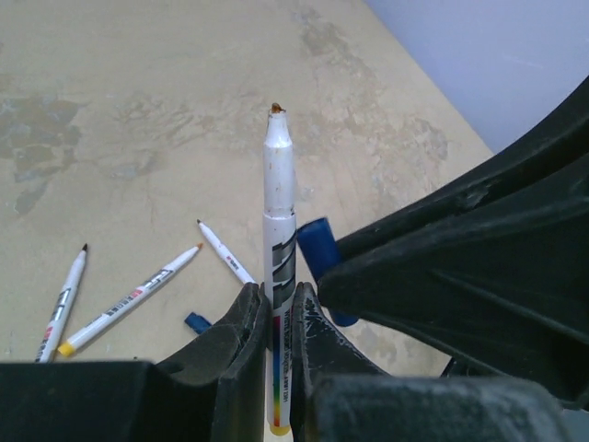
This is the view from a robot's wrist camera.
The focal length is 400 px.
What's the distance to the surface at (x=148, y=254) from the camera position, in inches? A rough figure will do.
13
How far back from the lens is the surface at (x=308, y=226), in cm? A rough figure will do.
13
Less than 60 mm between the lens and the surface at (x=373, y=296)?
No
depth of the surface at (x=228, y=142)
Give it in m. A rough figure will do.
0.42
